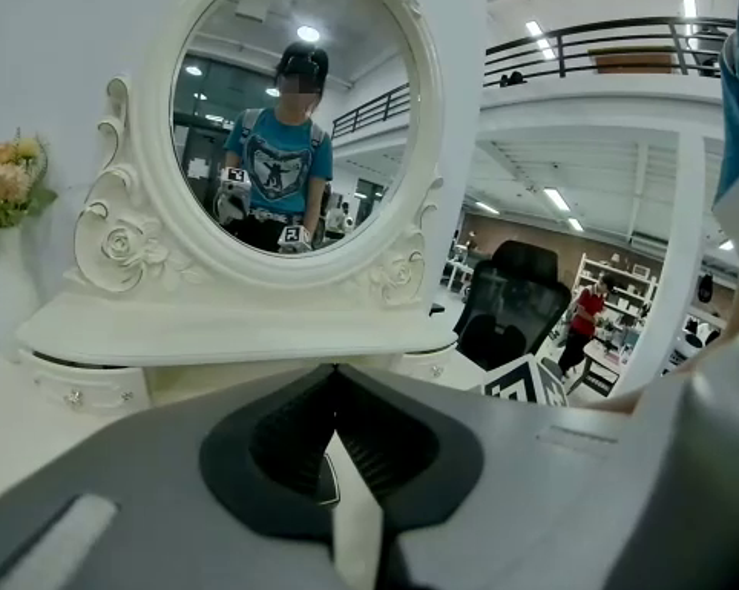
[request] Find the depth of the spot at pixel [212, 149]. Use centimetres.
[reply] 24.7 centimetres
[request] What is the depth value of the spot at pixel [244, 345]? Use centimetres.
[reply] 28.1 centimetres
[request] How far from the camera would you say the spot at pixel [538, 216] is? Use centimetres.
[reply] 436.3 centimetres
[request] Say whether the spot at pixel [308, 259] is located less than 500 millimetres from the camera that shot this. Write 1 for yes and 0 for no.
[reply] 1
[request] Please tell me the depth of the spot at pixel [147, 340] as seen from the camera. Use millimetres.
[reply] 209 millimetres
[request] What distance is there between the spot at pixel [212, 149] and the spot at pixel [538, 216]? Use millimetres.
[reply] 5851 millimetres
